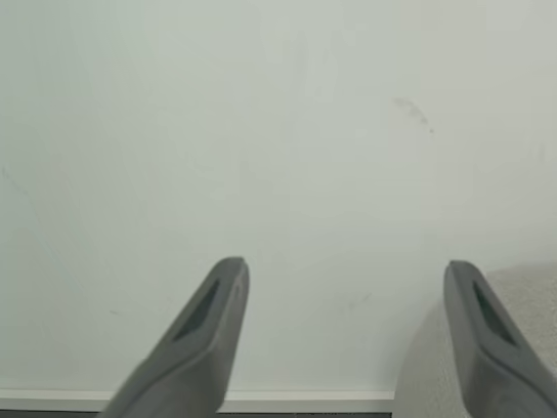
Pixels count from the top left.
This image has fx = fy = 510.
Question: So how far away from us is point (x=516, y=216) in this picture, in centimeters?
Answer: 49.2 cm

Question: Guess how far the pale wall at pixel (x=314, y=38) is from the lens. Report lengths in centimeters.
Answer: 46.2 cm

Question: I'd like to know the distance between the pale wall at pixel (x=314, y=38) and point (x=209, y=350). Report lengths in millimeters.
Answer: 420 mm

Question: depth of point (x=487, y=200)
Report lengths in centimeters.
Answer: 49.1 cm

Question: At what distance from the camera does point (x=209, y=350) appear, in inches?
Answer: 3.3 in

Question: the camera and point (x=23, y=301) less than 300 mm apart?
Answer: No

